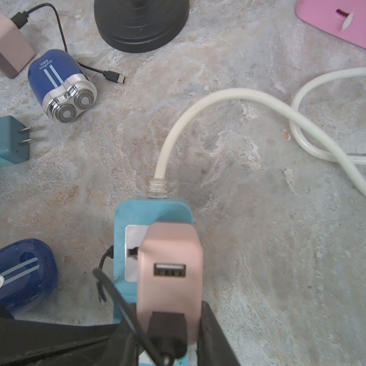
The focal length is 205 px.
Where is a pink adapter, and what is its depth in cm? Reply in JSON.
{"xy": [167, 269], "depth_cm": 8.2}
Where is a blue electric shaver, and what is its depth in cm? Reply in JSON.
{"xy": [15, 279], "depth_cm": 17.0}
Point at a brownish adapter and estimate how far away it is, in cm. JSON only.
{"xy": [3, 45], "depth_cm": 22.4}
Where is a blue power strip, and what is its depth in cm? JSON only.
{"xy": [153, 210], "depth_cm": 12.7}
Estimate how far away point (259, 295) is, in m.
0.18
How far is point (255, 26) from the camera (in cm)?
23.6
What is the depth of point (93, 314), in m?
0.19
